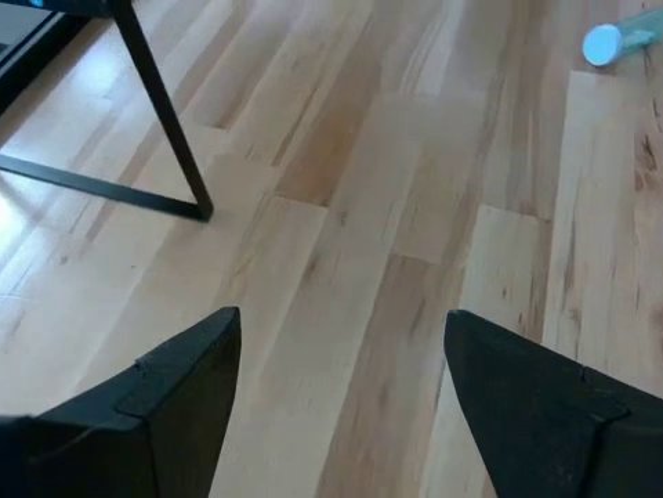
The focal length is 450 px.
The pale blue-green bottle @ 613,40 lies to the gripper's right.
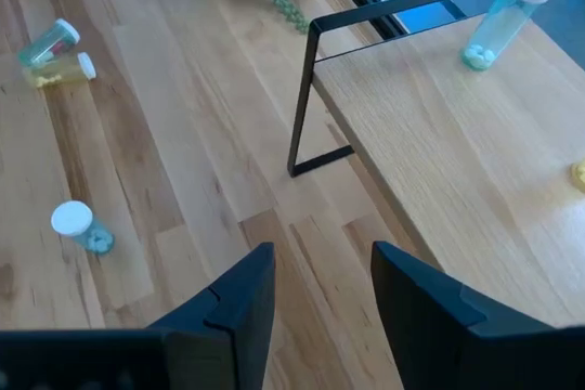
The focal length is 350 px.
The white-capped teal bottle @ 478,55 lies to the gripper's right.
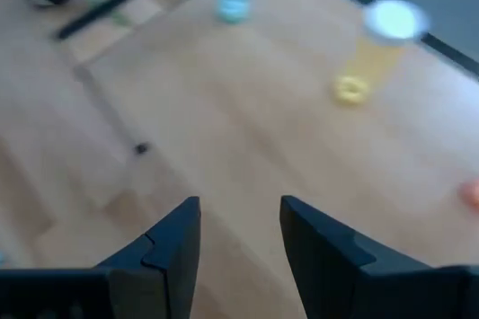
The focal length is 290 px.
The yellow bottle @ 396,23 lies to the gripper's right.
